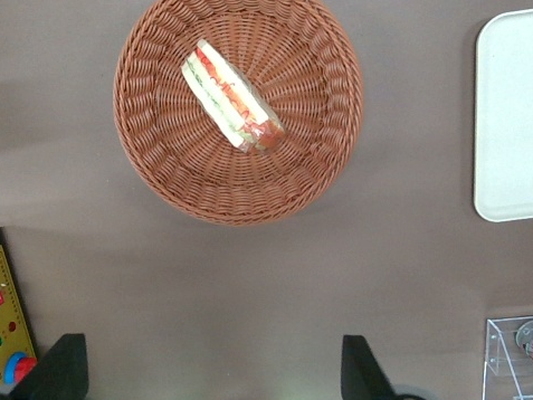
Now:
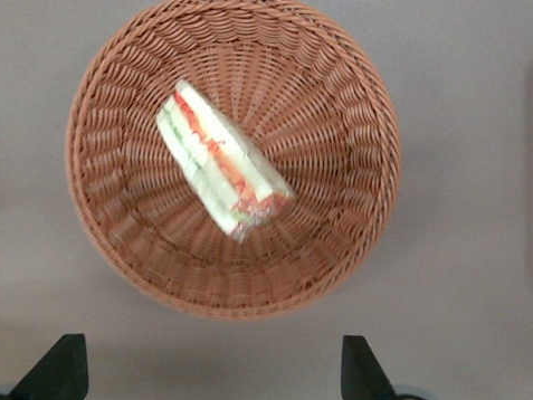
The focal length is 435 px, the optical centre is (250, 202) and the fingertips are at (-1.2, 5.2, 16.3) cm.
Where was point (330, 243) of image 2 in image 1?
[310, 168]
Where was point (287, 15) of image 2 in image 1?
out of view
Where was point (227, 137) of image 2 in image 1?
[236, 81]
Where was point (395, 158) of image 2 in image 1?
[359, 101]
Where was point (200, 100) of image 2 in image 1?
[216, 54]
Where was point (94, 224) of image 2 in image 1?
[132, 148]
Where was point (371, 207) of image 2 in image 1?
[341, 139]
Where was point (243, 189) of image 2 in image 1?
[248, 116]
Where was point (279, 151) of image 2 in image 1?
[274, 96]
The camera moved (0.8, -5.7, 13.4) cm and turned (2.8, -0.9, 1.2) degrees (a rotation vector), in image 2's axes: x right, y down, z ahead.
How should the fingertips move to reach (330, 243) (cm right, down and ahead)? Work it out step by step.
In image 1: (310, 168)
Lens distortion: small
Corrected for the turn = (310, 168) rotated by (-2.8, 0.9, -1.2) degrees = (316, 188)
Disparity in y = 188 - 243 = -55 px
Pixels from centre = 188 - 202 = -14 px
Depth = (focal length * move down - pixels from centre * move ahead) / disparity = (435 * (-5.7) - (-14) * 13.4) / (-55) = (-2479.5 - (-187.6)) / (-55) = -2291.9 / (-55) = 41.7 cm
Right of the camera = (x - centre x) * depth / focal length = (330 - 250) * 41.7 / 435 = 7.7 cm
Down from the camera = (y - centre y) * depth / focal length = (243 - 202) * 41.7 / 435 = 3.9 cm
From the fingertips = (right, down, depth) - fingertips = (7.7, 3.9, 41.7) - (-1.2, 5.2, 16.3) = (8.9, -1.3, 25.4) cm
Between the fingers? no
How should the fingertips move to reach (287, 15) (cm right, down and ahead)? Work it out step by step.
In image 1: out of view, so can't triangulate
Depth: about 33.9 cm
Right of the camera: about 3.0 cm
Down from the camera: about -14.7 cm
From the fingertips = (right, down, depth) - fingertips = (3.0, -14.7, 33.9) - (-1.2, 5.2, 16.3) = (4.2, -19.9, 17.6) cm
Between the fingers? no
